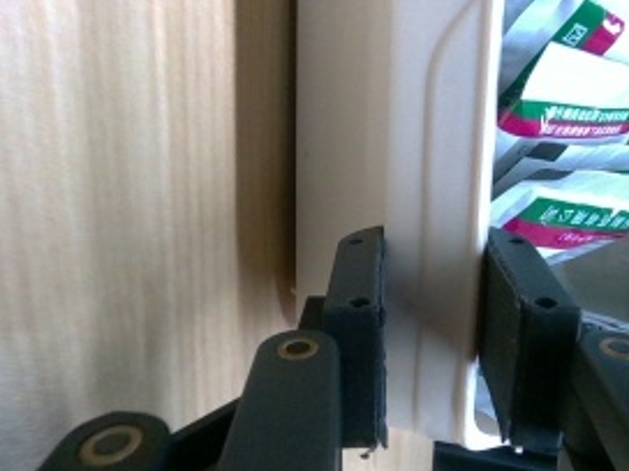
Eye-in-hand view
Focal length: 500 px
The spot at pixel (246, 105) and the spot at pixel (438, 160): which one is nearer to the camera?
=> the spot at pixel (438, 160)
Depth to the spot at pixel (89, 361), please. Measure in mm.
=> 89mm
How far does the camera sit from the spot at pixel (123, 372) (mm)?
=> 96mm
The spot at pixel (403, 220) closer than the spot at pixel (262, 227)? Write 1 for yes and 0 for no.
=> 1
